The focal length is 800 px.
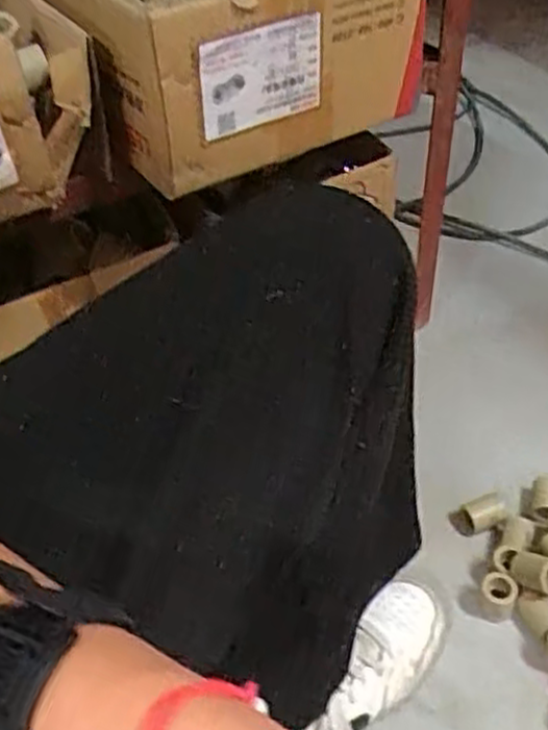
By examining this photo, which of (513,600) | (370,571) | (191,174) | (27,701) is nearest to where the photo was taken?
(27,701)

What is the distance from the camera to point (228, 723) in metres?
0.20

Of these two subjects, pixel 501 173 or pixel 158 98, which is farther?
pixel 501 173

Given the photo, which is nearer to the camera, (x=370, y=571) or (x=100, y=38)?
(x=100, y=38)

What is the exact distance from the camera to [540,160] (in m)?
1.08

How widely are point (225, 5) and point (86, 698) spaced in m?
0.37

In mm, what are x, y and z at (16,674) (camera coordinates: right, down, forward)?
(-74, 88, 237)

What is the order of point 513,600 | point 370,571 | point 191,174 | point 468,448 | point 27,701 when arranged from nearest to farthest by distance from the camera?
point 27,701
point 191,174
point 370,571
point 513,600
point 468,448

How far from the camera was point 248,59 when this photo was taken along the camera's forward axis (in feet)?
1.54

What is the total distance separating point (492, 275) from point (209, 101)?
2.037 feet

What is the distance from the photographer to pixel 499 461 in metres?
0.85

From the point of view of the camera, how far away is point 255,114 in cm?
49.4

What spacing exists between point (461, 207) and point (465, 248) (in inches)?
8.52

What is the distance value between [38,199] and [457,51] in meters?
0.37

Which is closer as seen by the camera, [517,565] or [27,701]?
[27,701]

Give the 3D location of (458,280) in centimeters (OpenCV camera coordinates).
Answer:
(23.6, -10.8, 100.6)

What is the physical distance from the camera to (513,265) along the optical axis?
1.00 metres

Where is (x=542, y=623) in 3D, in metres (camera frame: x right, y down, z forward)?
(0.216, 0.207, 0.652)

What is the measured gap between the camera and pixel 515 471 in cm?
84.0

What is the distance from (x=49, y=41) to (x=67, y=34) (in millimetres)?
15

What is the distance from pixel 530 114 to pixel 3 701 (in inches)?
47.73

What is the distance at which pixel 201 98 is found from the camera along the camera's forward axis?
471 mm

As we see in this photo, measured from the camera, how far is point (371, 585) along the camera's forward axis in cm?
60.0
